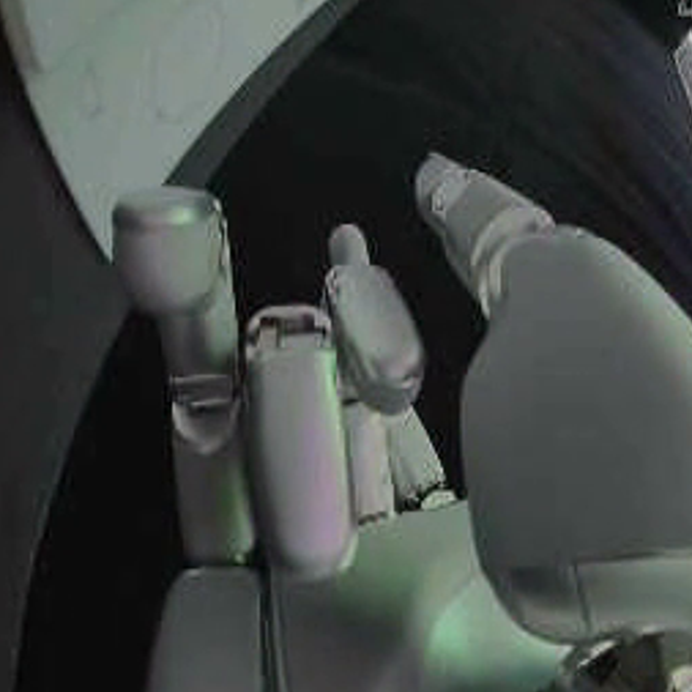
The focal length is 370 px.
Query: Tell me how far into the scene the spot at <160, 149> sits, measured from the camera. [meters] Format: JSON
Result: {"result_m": 0.211}
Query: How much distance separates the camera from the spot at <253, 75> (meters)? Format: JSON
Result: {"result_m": 0.293}
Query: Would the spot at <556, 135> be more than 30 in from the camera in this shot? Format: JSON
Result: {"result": true}
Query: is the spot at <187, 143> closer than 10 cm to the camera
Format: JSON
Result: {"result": false}
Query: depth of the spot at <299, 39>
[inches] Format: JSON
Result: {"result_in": 13.0}
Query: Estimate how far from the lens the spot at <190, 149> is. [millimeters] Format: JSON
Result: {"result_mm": 263}
